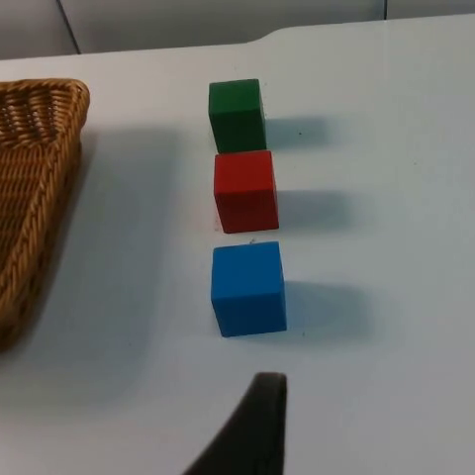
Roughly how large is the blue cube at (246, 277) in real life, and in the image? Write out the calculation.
Physical size ≈ 6.7 cm
Opposite edges: (243, 244), (252, 334)
Apparent size = √((252 − 243)² + (334 − 244)²) = 90 px
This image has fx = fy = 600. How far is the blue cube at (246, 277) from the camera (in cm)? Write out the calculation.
Depth = focal length × physical size / apparent size = 600 × 6.7 / 90 = 44.7 cm
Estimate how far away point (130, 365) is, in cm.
44.3
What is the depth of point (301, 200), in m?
0.533
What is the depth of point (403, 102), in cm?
61.0
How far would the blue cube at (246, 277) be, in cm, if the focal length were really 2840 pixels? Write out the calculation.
Depth = focal length × physical size / apparent size = 2840 × 6.7 / 90 = 211.4 cm
